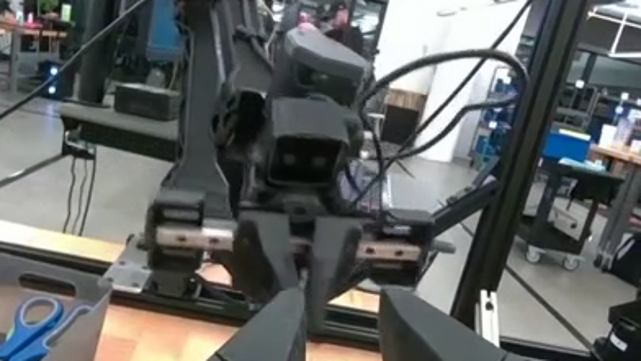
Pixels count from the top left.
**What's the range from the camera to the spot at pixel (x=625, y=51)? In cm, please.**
Around 534.4 centimeters

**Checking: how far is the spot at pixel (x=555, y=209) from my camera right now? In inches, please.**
Around 169.5 inches

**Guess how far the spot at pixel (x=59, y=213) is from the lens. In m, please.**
Around 2.863 meters

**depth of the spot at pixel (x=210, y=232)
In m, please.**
Around 0.319 meters

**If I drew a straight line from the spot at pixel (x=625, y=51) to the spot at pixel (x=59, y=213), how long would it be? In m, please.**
Around 5.244 meters

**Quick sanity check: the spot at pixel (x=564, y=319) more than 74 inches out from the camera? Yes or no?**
Yes

